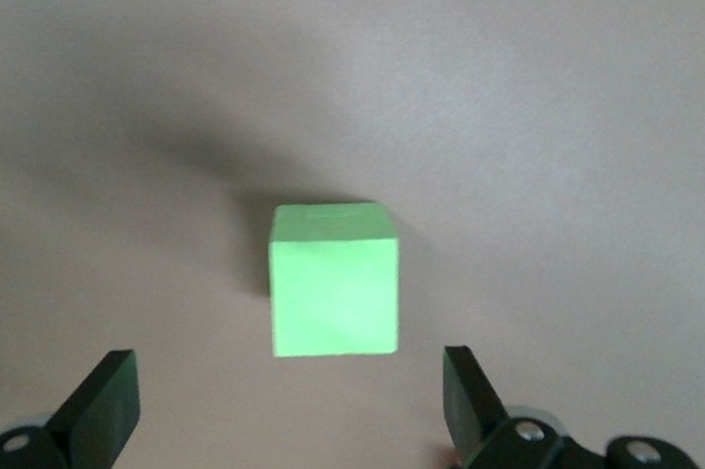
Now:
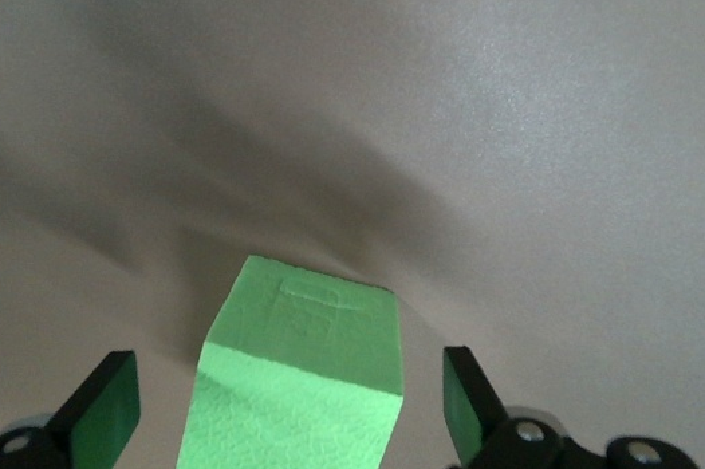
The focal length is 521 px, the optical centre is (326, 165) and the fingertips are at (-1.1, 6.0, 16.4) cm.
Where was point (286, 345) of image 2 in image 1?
[319, 234]
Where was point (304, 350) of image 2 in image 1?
[331, 233]
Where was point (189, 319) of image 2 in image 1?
[246, 253]
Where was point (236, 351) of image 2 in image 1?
[291, 242]
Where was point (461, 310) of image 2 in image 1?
[432, 208]
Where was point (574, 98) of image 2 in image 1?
[476, 76]
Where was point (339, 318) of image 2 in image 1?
[346, 219]
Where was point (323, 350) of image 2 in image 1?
[344, 234]
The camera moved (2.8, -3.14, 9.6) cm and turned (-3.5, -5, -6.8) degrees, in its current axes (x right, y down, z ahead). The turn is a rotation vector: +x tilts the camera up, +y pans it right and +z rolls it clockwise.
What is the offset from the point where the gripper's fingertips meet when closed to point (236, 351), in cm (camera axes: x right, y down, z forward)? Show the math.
Match in image 1: (291, 242)
Lens distortion: small
Without the rotation = (291, 242) rotated by (3.5, 5, 6.8) degrees = (330, 208)
Disparity in y = 208 - 351 = -143 px
Pixels from centre = 208 - 165 = 43 px
Depth = (focal length * move down - pixels from centre * move ahead) / disparity = (521 * (-3.14) - 43 * 9.6) / (-143) = (-1635.94 - 412.8) / (-143) = -2048.74 / (-143) = 14.3 cm
Right of the camera = (x - centre x) * depth / focal length = (236 - 326) * 14.3 / 521 = -2.5 cm
Down from the camera = (y - centre y) * depth / focal length = (351 - 165) * 14.3 / 521 = 5.1 cm
Offset = (right, down, depth) - fingertips = (-2.5, 5.1, 14.3) - (-1.1, 6.0, 16.4) = (-1.4, -0.9, -2.1) cm
Would closing now pinch that exact spot? maybe
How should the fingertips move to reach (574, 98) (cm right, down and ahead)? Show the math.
Match in image 1: (476, 76)
Lens distortion: small
Without the rotation = (476, 76) rotated by (3.5, 5, 6.8) degrees = (541, 62)
Disparity in y = 62 - 98 = -36 px
Pixels from centre = 62 - 165 = -103 px
Depth = (focal length * move down - pixels from centre * move ahead) / disparity = (521 * (-3.14) - (-103) * 9.6) / (-36) = (-1635.94 - (-988.8)) / (-36) = -647.14 / (-36) = 18.0 cm
Right of the camera = (x - centre x) * depth / focal length = (574 - 326) * 18.0 / 521 = 8.6 cm
Down from the camera = (y - centre y) * depth / focal length = (98 - 165) * 18.0 / 521 = -2.3 cm
Offset = (right, down, depth) - fingertips = (8.6, -2.3, 18.0) - (-1.1, 6.0, 16.4) = (9.7, -8.3, 1.6) cm
Would closing now pinch that exact spot? no
